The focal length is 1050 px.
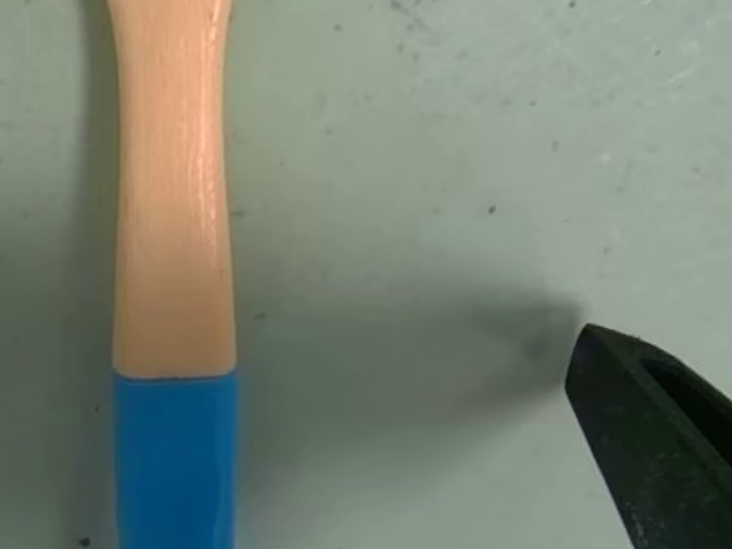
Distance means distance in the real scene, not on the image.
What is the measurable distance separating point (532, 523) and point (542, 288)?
0.119ft

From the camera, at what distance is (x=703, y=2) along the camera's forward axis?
12.5cm

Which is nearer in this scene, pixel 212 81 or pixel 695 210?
pixel 212 81

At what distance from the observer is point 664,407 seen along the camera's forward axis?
11.1cm

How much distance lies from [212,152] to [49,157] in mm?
19

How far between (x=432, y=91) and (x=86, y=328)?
0.157 ft

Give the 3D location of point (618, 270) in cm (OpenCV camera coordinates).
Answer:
(2.9, 0.0, 13.7)

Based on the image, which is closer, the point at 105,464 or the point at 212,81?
the point at 212,81

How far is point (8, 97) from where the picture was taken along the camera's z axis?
0.111 m

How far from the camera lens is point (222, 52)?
0.359 feet

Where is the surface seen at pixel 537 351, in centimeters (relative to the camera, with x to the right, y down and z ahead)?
(2.0, 1.0, 13.9)

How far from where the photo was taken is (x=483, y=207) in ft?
0.423

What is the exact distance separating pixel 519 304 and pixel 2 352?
64 millimetres

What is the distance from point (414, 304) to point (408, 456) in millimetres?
22

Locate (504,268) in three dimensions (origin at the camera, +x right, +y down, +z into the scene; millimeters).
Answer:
(16, 0, 133)

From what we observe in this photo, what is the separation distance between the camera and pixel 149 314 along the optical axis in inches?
4.43

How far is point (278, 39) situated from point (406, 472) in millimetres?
60

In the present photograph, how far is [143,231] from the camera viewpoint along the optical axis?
111 millimetres

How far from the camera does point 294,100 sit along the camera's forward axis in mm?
118

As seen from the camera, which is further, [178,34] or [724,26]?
[724,26]

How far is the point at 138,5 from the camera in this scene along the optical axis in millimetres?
105
